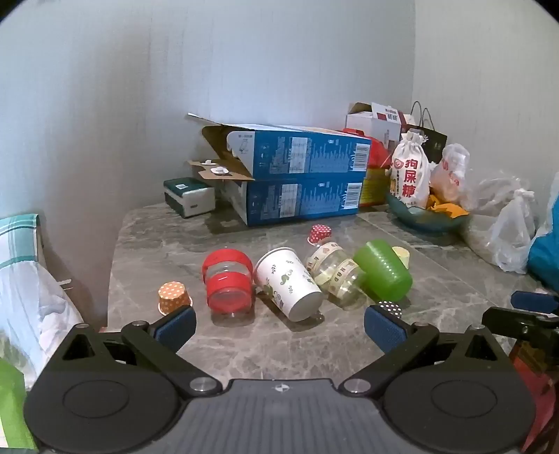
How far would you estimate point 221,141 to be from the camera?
664mm

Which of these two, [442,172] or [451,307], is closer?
[451,307]

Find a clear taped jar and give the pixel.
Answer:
(337, 275)

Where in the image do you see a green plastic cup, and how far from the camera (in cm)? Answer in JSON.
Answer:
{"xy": [382, 270], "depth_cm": 35.2}

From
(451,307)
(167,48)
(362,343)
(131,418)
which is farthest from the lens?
(167,48)

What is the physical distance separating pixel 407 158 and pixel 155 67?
0.686 metres

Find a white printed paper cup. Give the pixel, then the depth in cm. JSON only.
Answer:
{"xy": [288, 287], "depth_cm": 31.1}

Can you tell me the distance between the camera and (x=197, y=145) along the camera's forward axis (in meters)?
0.655

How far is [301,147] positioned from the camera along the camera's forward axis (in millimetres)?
515

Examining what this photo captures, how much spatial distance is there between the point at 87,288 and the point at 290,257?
2.331 ft

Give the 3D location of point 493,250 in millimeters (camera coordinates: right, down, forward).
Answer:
(506, 6, 461)

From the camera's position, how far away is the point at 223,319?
1.061 feet

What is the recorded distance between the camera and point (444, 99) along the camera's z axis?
0.782m

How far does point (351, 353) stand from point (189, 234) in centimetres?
38.9

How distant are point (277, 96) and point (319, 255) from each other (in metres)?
0.574

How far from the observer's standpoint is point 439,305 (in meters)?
0.359

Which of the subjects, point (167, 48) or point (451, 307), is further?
point (167, 48)

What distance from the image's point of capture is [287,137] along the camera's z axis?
0.488 meters

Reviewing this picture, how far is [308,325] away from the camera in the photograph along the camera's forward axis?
0.324 m

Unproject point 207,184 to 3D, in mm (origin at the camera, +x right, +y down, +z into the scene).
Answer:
(-176, -156, 611)

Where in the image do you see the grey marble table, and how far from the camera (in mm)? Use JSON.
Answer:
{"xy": [244, 349], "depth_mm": 284}
